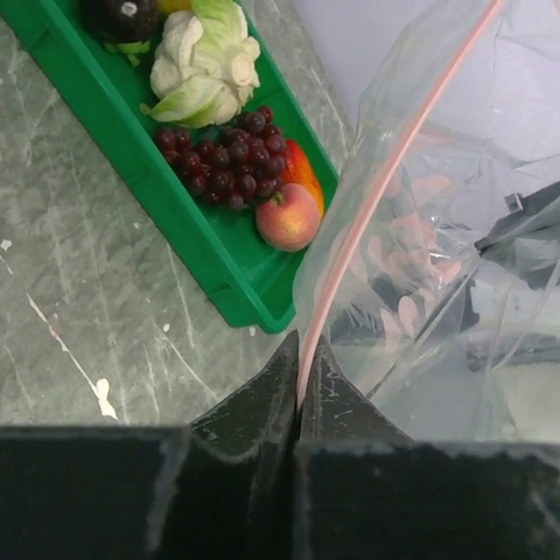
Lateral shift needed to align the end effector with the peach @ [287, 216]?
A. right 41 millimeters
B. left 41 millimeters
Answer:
B. left 41 millimeters
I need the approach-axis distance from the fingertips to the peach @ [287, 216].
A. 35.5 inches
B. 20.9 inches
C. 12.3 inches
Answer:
C. 12.3 inches
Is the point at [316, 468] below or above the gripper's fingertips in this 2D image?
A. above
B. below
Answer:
B. below
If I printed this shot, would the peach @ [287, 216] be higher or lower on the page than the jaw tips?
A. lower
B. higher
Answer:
B. higher
